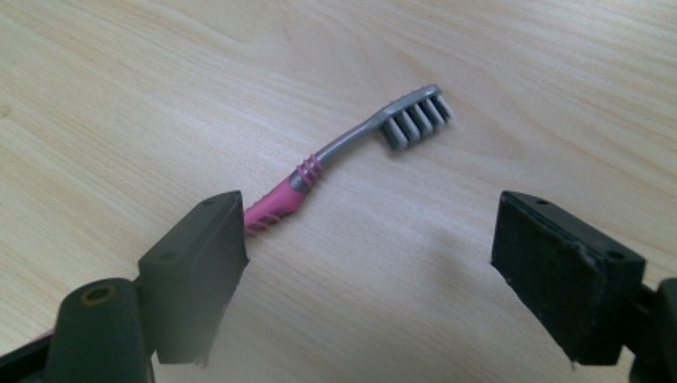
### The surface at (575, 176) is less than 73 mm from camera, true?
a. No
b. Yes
a. No

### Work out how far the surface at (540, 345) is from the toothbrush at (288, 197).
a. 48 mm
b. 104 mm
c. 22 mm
b. 104 mm

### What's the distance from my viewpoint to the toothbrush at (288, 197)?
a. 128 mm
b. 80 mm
a. 128 mm

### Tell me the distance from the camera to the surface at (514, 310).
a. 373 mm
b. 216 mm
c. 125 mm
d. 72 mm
c. 125 mm

